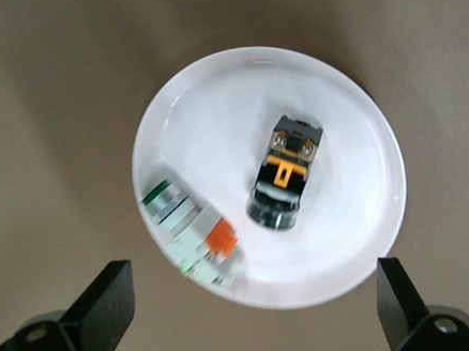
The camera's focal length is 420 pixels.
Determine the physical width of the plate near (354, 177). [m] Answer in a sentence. The plate near (354, 177) is approximately 0.183m in width.
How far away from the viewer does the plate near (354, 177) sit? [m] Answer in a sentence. The plate near (354, 177) has a depth from the camera of 0.271m.
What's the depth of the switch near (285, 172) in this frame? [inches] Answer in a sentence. Seen from the camera, the switch near (285, 172) lies at a depth of 9.7in.
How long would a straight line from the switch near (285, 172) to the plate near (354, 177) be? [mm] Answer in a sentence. The vector from the switch near (285, 172) to the plate near (354, 177) has a length of 52mm.
